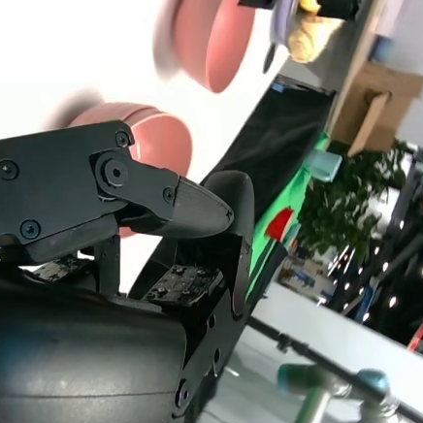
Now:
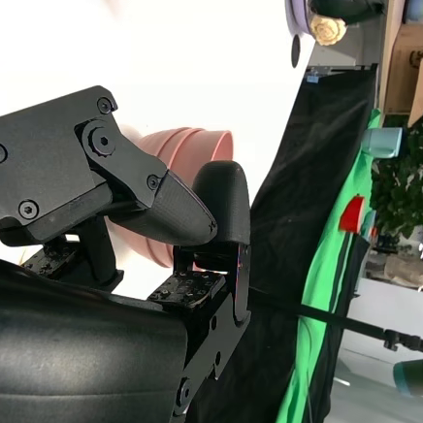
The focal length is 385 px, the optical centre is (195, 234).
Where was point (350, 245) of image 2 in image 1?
[271, 251]
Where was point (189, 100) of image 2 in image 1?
[160, 79]
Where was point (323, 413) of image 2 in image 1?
[208, 397]
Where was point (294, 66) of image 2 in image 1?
[264, 72]
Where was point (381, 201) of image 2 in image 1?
[308, 216]
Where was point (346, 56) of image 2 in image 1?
[313, 76]
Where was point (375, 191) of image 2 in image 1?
[305, 206]
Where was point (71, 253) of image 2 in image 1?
moved
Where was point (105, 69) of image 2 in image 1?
[87, 27]
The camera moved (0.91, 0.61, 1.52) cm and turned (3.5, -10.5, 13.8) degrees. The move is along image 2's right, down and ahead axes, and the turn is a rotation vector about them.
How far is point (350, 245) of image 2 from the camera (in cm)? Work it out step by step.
Same point in image 1: (271, 251)
Lens distortion: small
Corrected for the turn = (271, 251) rotated by (-3.5, 10.5, -13.8) degrees = (353, 248)
Disparity in x = 353 - 350 = 3 px, too small to triangulate
Estimated depth ≈ 119.8 cm
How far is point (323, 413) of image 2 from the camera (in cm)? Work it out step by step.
Same point in image 1: (208, 397)
Lens distortion: small
Corrected for the turn = (208, 397) rotated by (-3.5, 10.5, -13.8) degrees = (325, 414)
Disparity in x = 325 - 323 = 2 px, too small to triangulate
Estimated depth ≈ 128.7 cm
